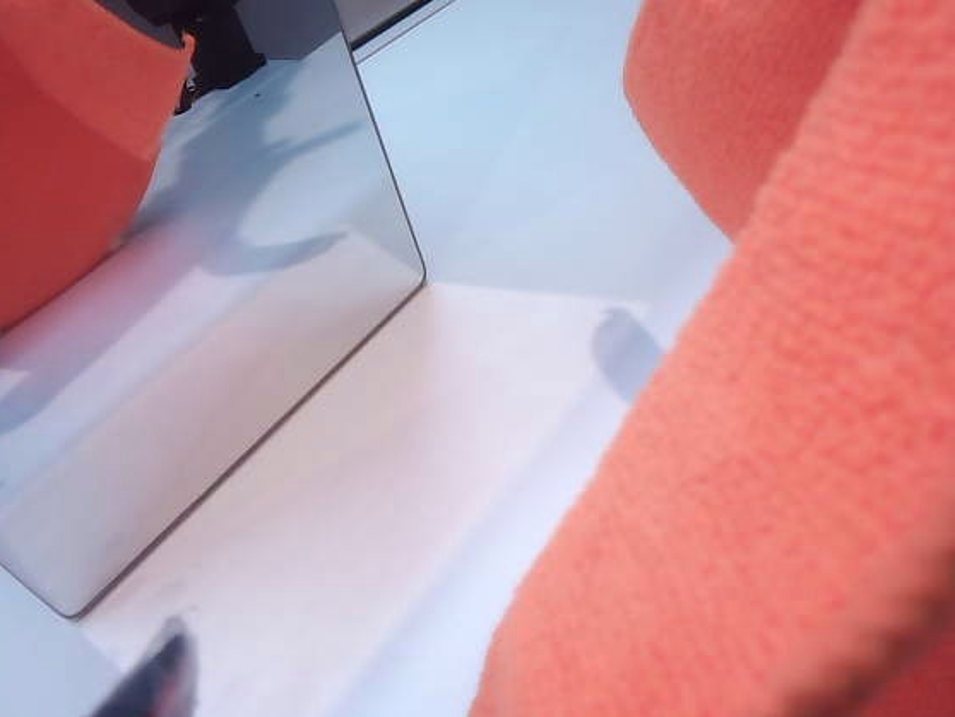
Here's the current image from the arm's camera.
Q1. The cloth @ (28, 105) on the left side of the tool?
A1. Yes

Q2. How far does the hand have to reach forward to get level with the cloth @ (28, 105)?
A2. Around 5.3 in to go.

